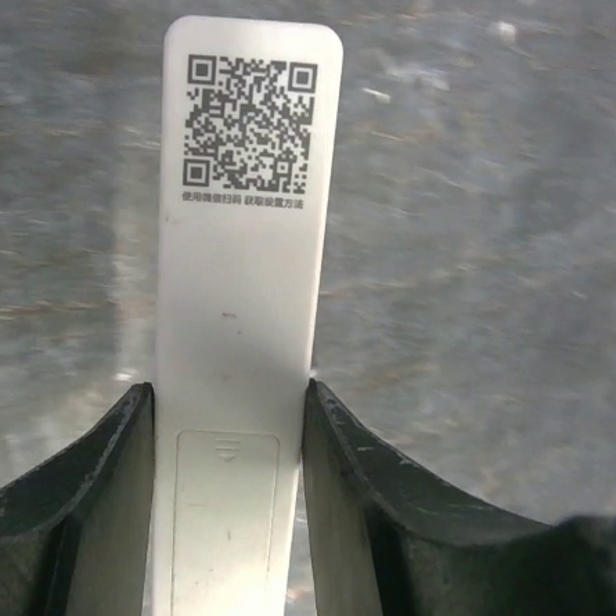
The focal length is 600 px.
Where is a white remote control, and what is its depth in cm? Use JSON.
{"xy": [254, 71], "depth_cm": 11.5}
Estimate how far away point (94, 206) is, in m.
0.203
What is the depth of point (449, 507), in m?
0.074
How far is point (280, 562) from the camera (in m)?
0.150
